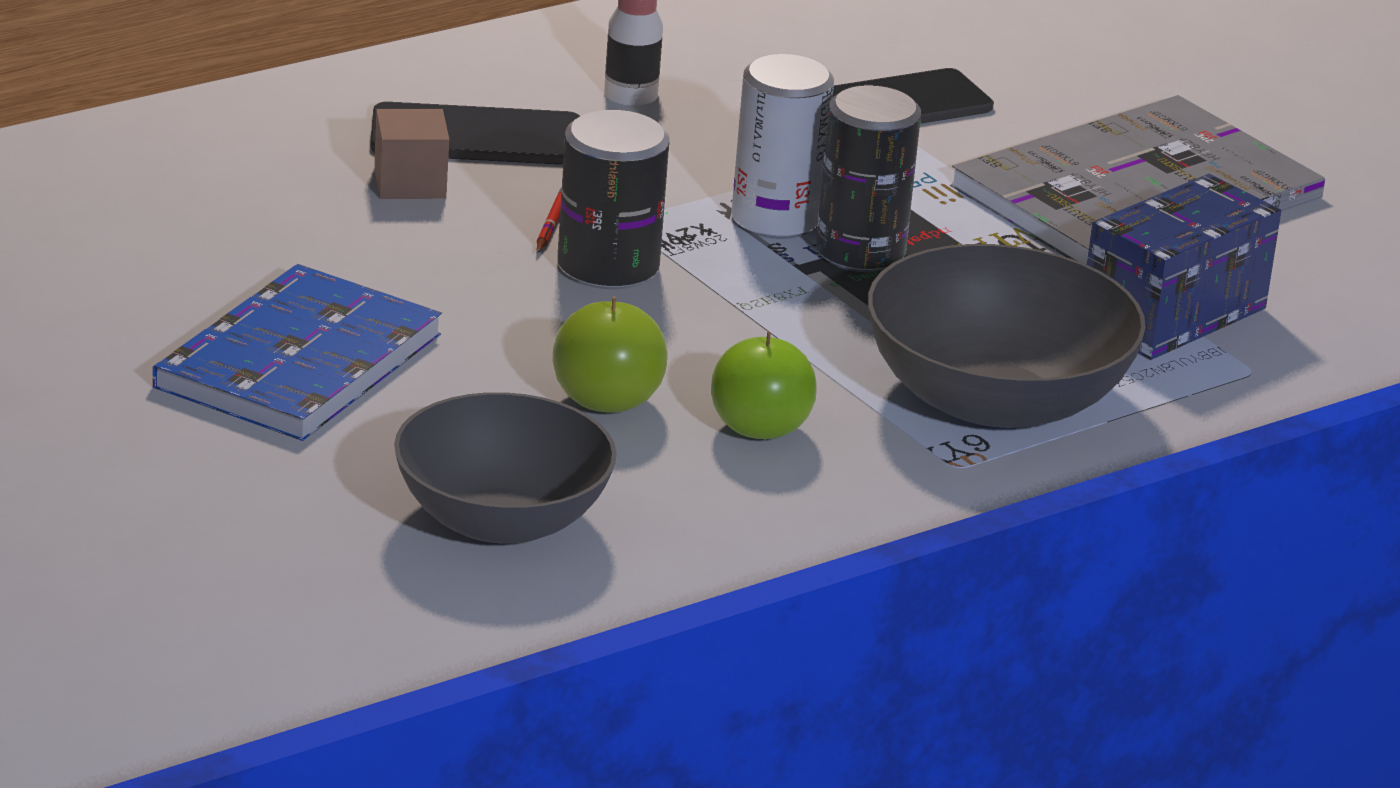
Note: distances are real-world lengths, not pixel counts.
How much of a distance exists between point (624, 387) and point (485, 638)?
0.903 feet

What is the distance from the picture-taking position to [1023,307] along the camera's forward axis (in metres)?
3.029

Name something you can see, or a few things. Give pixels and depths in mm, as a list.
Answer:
- book (297, 351): 2927 mm
- bowl (1004, 332): 3026 mm

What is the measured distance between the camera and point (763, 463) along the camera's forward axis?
287.8cm

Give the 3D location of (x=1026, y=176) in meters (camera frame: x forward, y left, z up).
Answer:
(3.231, -0.245, 0.163)

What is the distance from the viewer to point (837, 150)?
307.7cm

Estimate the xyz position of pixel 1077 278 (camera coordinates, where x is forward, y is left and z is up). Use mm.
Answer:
(3013, -265, 81)

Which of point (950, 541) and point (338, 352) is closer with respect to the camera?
point (950, 541)

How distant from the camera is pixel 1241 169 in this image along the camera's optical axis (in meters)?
3.267

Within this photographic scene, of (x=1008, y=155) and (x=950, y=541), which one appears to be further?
(x=1008, y=155)

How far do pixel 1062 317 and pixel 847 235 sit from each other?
18.0cm

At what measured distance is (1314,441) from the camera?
8.341ft

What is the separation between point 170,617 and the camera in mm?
2667

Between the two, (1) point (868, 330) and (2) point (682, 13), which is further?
(2) point (682, 13)

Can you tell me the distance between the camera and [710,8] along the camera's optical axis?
3487 millimetres

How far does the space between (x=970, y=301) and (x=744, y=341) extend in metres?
0.212

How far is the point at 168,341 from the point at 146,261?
0.115 meters

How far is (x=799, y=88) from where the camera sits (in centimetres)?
309.4
